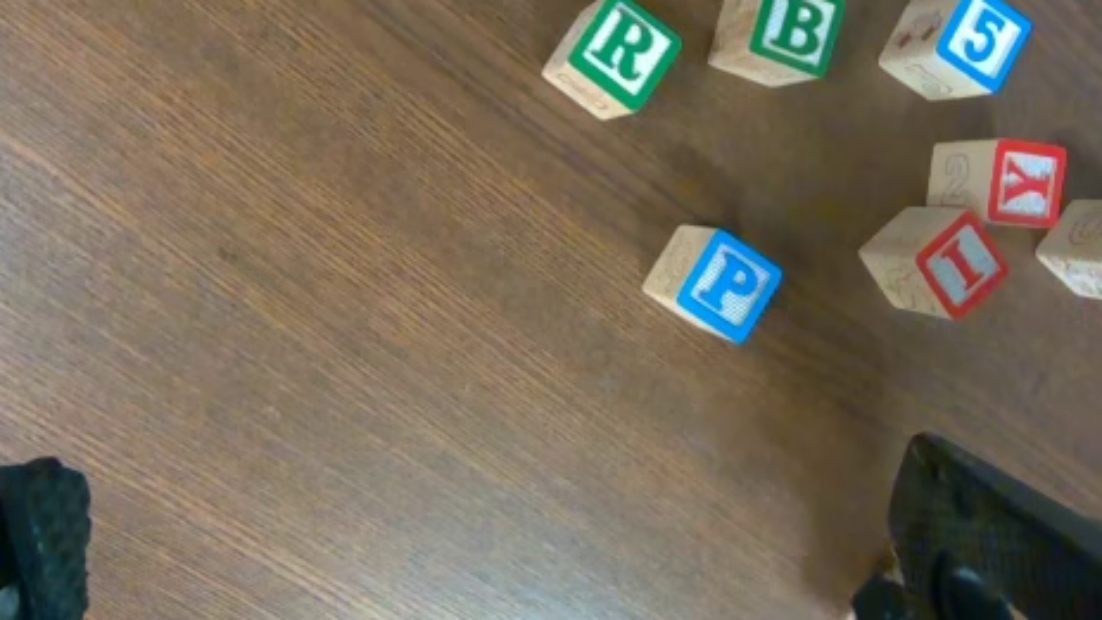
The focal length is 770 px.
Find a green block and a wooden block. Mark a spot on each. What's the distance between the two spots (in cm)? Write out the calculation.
Green block: at (625, 48), depth ≈ 25.5 cm
Wooden block: at (953, 48), depth ≈ 27.3 cm
Offset in the image plane ≈ 12.2 cm
Depth offset = 27.3 - 25.5 = 1.8 cm
Straight-line distance = sqrt(offset in the image plane^2 + depth offset^2) = sqrt(12.2^2 + 1.8^2) = 12.3 cm
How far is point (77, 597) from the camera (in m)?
0.087
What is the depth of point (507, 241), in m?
0.284
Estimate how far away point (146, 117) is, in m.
0.262
